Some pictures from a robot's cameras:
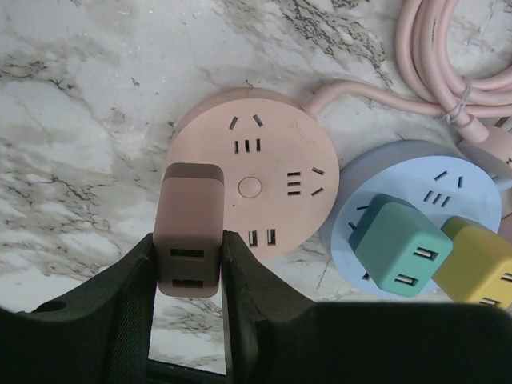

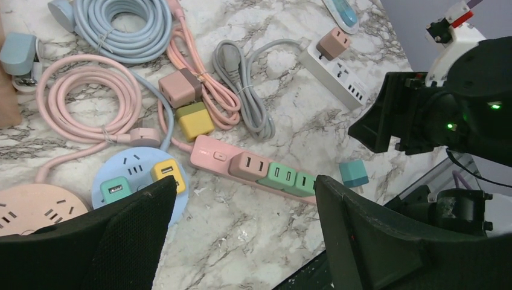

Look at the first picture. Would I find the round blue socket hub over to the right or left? right
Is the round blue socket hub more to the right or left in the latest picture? left
